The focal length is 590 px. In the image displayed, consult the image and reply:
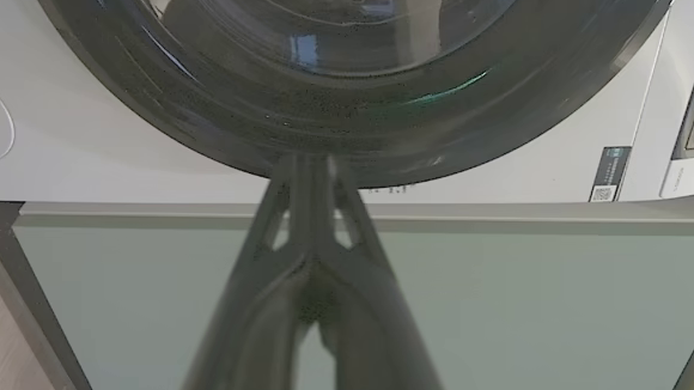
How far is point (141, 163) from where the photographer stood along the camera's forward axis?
56.5 centimetres

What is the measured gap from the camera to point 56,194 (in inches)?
23.80

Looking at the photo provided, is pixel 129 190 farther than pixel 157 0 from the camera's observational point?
Yes

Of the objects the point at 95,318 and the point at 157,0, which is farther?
the point at 95,318

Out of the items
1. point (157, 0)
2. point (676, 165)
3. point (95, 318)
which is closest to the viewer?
point (157, 0)

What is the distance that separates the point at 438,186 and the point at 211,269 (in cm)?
27.6

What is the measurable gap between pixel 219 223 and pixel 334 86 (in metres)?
0.222

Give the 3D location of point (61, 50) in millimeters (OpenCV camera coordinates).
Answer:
(-248, -124, 489)

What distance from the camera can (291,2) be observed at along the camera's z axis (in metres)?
0.465

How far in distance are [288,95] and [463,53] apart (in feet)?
0.485

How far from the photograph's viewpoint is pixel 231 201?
0.593 metres

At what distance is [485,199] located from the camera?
0.556 m

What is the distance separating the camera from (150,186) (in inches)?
22.98

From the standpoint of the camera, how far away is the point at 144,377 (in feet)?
2.721

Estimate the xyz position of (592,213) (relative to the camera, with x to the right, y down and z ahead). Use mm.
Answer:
(248, 17, 612)

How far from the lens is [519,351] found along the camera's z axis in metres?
0.733

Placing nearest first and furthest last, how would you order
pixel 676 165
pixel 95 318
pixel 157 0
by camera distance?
pixel 157 0 → pixel 676 165 → pixel 95 318

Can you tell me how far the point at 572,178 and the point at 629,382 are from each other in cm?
35.9

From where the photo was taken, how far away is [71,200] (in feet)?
1.993

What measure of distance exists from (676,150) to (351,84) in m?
0.306

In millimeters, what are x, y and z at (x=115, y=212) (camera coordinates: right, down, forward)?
(-252, 18, 642)

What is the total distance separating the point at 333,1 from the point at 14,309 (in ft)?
2.098
